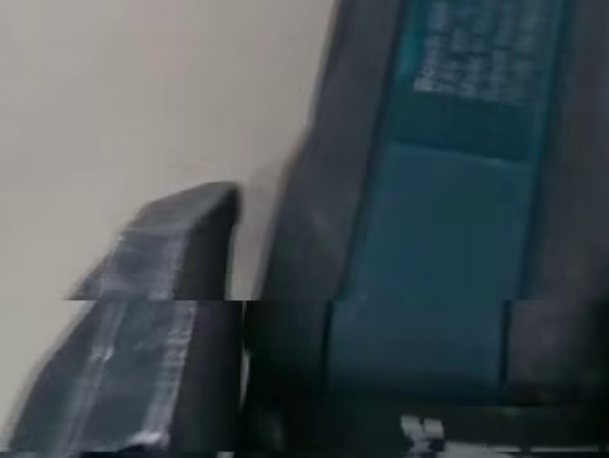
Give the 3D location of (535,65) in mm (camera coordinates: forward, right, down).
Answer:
(73, 22, -15)

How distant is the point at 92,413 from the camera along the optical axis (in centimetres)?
6.6

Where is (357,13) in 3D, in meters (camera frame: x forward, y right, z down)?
(0.079, 0.005, -0.021)

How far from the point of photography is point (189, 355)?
71 mm

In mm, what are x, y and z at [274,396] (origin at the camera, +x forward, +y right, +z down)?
(78, -2, 15)

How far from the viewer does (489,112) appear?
0.07 meters

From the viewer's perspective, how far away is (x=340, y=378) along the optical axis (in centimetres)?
7.4

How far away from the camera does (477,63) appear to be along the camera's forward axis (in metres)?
0.07

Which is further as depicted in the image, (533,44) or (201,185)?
(201,185)

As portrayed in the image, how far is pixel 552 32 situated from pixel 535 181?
14mm

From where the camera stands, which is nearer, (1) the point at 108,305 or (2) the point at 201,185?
(1) the point at 108,305

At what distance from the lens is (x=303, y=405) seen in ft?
0.25

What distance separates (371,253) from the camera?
2.91 inches

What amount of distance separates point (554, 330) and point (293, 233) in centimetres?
2.6

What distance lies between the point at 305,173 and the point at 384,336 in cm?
1.8

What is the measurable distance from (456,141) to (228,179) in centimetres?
3.5

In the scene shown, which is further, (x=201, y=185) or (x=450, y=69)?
(x=201, y=185)

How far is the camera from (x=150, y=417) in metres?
0.07

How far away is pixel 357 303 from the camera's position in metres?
0.07
